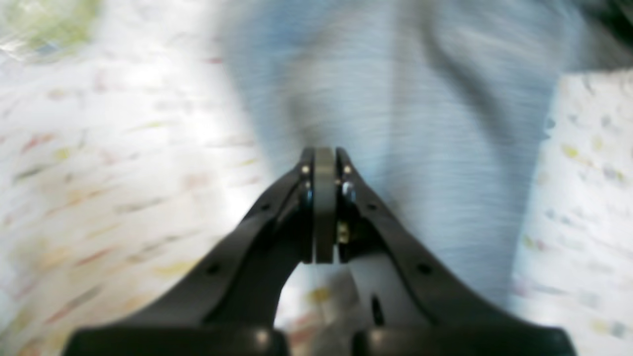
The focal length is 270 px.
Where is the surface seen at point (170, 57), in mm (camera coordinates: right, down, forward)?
(-118, -97, 209)

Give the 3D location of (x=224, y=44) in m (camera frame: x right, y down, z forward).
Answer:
(-0.076, -0.107, 0.209)

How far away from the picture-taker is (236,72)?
203 millimetres

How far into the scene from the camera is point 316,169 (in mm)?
107

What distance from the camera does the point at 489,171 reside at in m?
0.184

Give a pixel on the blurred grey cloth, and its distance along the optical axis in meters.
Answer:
(405,99), 0.196 meters

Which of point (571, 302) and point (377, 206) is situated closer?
point (377, 206)

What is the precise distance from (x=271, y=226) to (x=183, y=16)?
0.223 m

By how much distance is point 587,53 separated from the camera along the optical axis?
198 mm

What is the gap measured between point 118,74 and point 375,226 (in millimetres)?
239

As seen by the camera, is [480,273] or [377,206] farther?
[480,273]

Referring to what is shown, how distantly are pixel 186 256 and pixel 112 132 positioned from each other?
111 mm

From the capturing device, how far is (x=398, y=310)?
64mm

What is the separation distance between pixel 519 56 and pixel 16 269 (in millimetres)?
396

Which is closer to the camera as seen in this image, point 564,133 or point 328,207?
point 328,207

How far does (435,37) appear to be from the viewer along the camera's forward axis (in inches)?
8.01

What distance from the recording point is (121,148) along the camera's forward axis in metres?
0.197

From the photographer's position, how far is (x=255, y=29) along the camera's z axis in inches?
8.26
